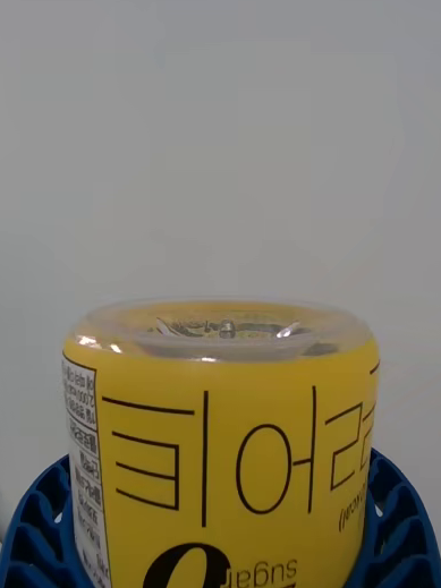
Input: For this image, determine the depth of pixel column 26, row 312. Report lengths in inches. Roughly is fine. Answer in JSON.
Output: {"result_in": 19}
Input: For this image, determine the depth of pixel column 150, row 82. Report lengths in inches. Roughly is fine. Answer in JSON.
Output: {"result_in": 15}
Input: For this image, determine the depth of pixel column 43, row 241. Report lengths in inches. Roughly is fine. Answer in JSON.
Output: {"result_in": 18}
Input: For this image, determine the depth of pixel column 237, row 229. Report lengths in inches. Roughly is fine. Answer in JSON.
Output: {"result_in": 14}
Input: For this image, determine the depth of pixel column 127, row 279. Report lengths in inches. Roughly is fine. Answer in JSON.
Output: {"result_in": 16}
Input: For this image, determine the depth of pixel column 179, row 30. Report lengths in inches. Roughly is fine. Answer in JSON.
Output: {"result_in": 14}
